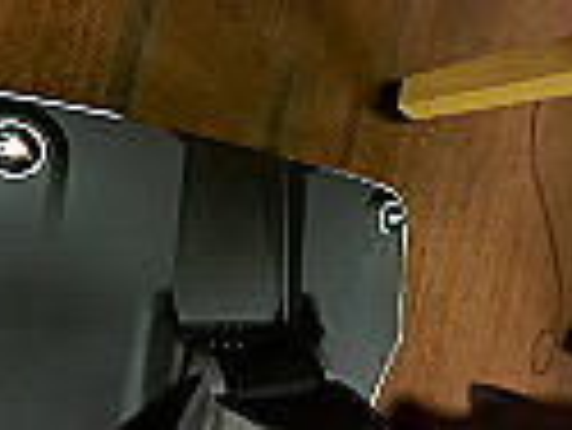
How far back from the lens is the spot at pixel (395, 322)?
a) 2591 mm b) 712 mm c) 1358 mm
b)
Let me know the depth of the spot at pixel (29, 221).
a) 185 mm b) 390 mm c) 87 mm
b)
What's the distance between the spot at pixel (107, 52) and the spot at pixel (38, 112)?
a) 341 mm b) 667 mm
a)
